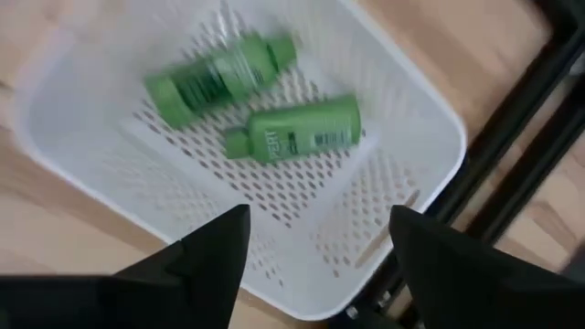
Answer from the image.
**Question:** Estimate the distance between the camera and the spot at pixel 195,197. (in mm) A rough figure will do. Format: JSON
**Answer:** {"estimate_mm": 204}

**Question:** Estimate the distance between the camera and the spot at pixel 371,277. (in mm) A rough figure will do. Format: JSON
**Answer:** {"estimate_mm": 266}

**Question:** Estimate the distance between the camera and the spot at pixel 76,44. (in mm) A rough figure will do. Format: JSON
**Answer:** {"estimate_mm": 195}

